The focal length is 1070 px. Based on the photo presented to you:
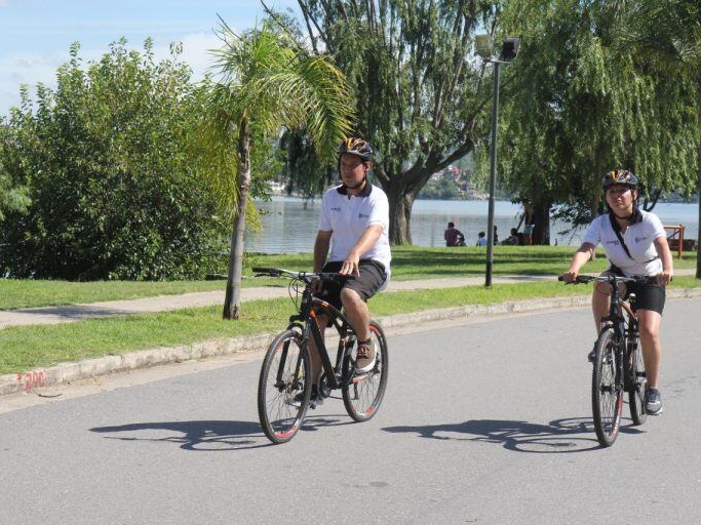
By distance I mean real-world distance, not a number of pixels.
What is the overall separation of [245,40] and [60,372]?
518 cm

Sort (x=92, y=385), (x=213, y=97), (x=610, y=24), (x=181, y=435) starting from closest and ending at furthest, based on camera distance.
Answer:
(x=181, y=435) → (x=92, y=385) → (x=213, y=97) → (x=610, y=24)

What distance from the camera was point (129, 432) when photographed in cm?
689

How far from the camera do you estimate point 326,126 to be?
12379mm

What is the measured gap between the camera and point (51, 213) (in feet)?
72.6

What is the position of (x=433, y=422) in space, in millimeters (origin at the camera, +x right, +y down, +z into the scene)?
(572, 1106, 7385)

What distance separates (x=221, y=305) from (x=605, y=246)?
754 cm

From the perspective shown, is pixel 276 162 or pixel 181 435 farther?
pixel 276 162

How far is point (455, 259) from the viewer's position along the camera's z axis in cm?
2911

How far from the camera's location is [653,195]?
156 feet

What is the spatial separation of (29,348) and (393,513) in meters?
5.17

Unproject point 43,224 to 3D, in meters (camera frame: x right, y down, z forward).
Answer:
(-6.27, -0.79, 22.01)

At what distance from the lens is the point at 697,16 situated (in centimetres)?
2118

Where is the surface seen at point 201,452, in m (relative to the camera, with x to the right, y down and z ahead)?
(-0.88, 1.13, 6.36)

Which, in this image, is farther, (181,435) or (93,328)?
(93,328)

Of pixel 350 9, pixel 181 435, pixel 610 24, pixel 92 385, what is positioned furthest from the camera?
pixel 350 9

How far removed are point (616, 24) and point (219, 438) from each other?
2116 cm

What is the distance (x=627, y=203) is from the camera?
7062 millimetres

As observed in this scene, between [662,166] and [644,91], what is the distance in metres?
2.01

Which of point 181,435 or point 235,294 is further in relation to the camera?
point 235,294

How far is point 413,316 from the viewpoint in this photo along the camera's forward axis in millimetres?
14007

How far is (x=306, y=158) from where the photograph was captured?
34.6m

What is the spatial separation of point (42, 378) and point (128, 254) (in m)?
13.6
